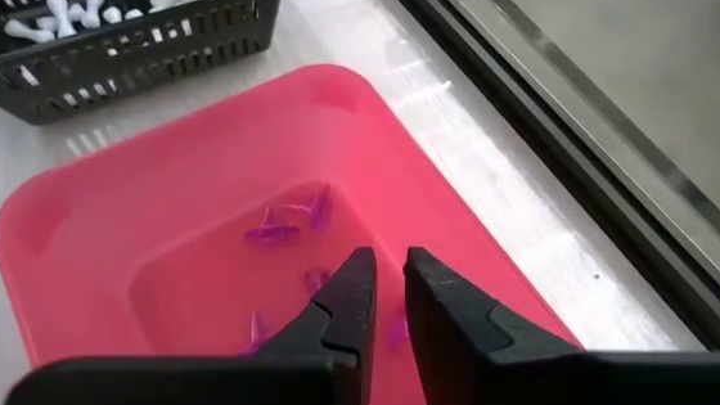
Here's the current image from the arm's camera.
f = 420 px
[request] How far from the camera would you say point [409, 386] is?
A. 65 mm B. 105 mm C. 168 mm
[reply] C. 168 mm
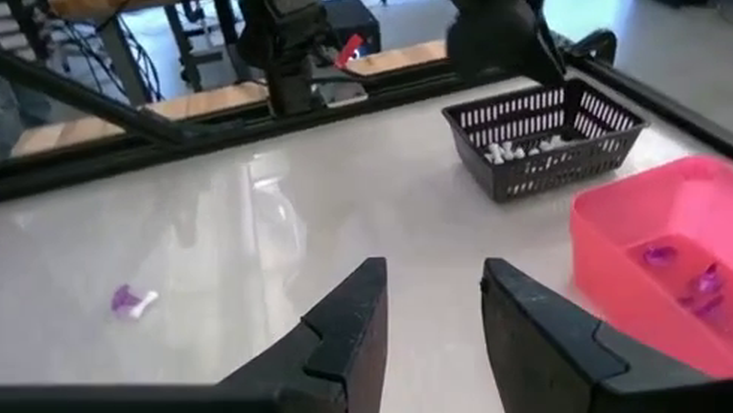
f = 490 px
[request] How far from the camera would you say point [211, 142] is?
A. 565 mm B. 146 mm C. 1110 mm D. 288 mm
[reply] A. 565 mm
